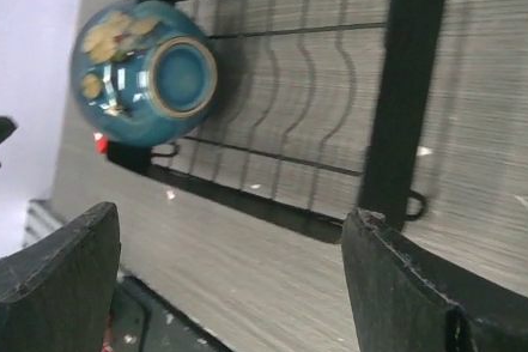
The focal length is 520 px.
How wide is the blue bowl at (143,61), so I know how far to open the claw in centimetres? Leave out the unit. 11.0
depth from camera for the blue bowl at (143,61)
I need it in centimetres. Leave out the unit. 36.9
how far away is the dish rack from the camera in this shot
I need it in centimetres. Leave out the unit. 38.1
